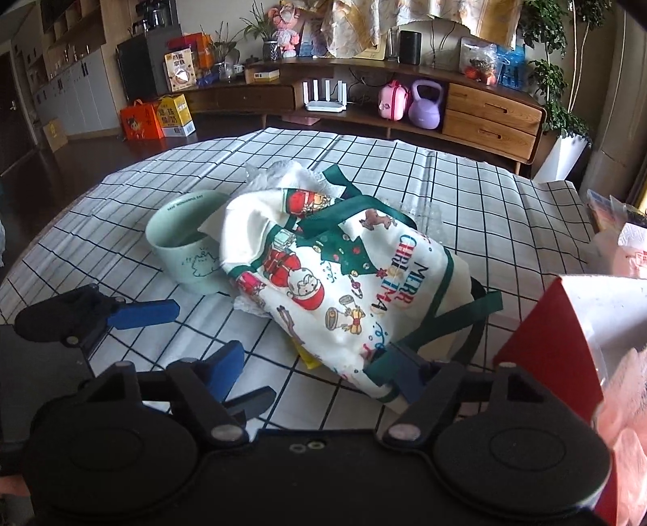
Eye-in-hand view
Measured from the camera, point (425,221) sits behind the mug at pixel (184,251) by 12.5cm.
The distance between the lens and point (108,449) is 4.2cm.
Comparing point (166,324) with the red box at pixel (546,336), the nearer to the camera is the red box at pixel (546,336).
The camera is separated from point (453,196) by 39.1cm.
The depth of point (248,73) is 151.3cm.
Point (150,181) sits 45.9cm from the camera.
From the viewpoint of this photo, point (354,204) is 20.8cm away.
